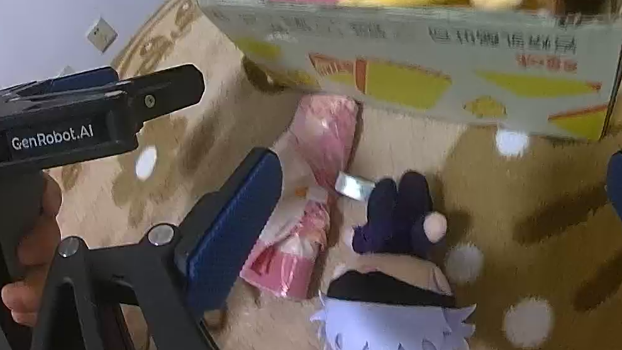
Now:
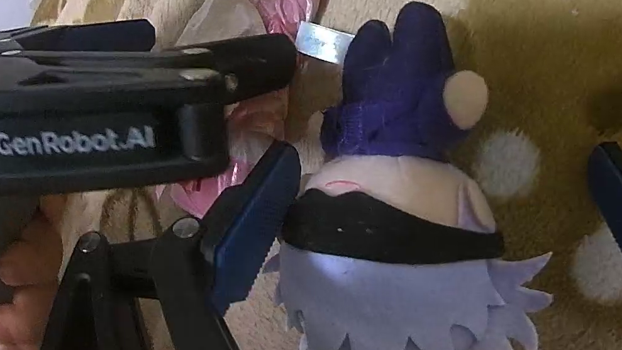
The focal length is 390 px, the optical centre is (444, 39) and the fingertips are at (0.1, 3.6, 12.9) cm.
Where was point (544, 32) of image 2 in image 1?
[490, 182]
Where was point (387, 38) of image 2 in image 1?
[394, 190]
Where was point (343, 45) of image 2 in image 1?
[366, 190]
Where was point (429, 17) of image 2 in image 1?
[418, 181]
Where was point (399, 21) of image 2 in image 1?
[401, 181]
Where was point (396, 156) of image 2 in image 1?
[397, 254]
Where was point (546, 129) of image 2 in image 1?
[489, 241]
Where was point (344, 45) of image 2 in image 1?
[368, 191]
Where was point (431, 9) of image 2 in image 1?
[419, 175]
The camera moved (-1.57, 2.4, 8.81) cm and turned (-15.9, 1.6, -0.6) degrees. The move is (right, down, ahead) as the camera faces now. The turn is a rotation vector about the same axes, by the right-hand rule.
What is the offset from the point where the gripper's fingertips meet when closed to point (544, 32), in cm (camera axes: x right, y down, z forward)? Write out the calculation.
Same point in image 1: (490, 182)
Lens distortion: small
Without the rotation = (490, 182) rotated by (15.9, -1.6, 0.6) degrees = (476, 68)
Shift in x = 476 - 544 = -68 px
Pixels from centre = 476 - 444 = 32 px
Depth = (focal length * move right - pixels from centre * move ahead) / shift = (390 * (-1.57) - 32 * 8.81) / (-68) = (-612.3 - 281.92) / (-68) = -894.22 / (-68) = 13.2 cm
Right of the camera = (x - centre x) * depth / focal length = (544 - 444) * 13.2 / 390 = 3.4 cm
Down from the camera = (y - centre y) * depth / focal length = (32 - 39) * 13.2 / 390 = -0.2 cm
From the fingertips = (right, down, depth) - fingertips = (3.4, -0.2, 13.2) - (0.1, 3.6, 12.9) = (3.3, -3.8, 0.3) cm
If I closed now, would that point be between the fingertips? no
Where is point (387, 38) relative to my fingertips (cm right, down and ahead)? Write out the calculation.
Same point in image 1: (394, 190)
Lens distortion: too large to triangulate
Depth by eye ~ 11.9 cm
Right of the camera = (x - centre x) * depth / focal length = (387 - 444) * 11.9 / 390 = -1.7 cm
Down from the camera = (y - centre y) * depth / focal length = (38 - 39) * 11.9 / 390 = 0.0 cm
From the fingertips = (right, down, depth) - fingertips = (-1.7, 0.0, 11.9) - (0.1, 3.6, 12.9) = (-1.8, -3.6, -1.0) cm
If I closed now, would that point be between the fingertips? no
